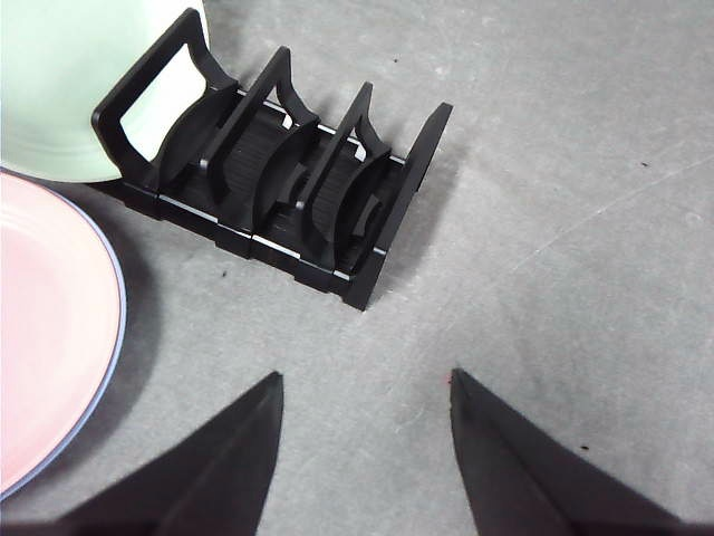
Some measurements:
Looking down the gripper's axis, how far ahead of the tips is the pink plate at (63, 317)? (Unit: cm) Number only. 15.9
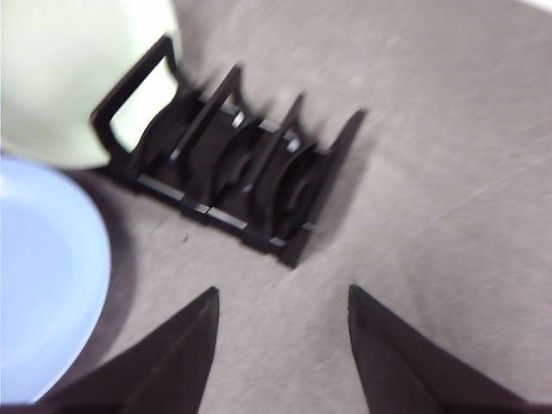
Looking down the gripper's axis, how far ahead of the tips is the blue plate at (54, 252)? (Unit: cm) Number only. 16.2
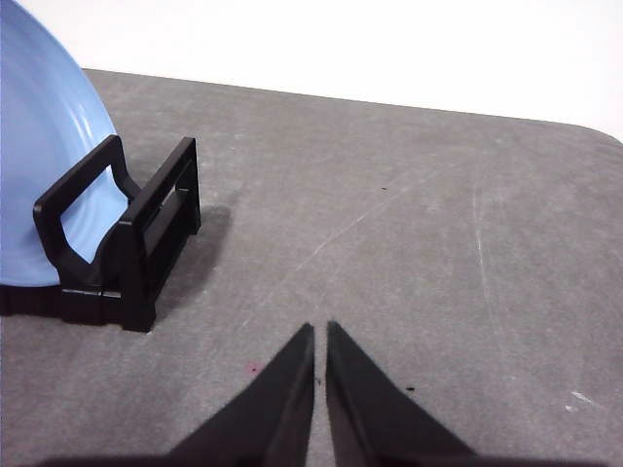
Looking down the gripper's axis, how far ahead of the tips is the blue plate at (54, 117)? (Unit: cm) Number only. 23.4
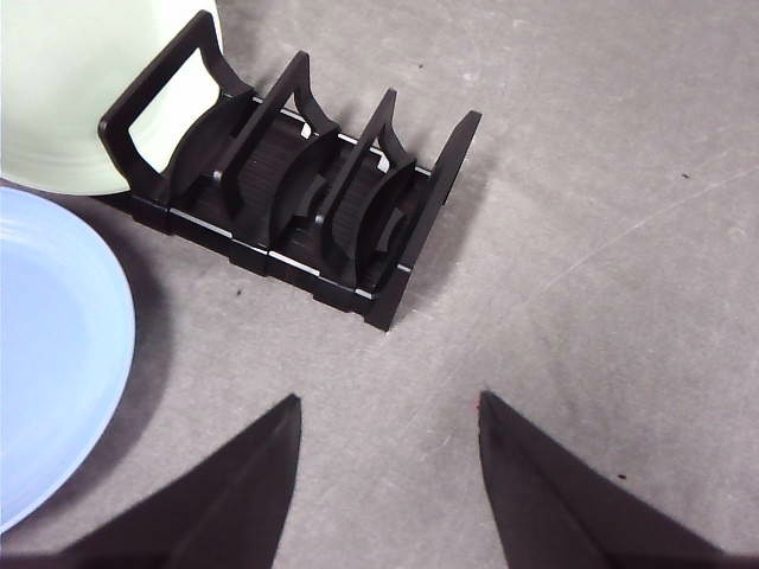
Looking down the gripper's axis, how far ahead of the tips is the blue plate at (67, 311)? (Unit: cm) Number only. 17.0
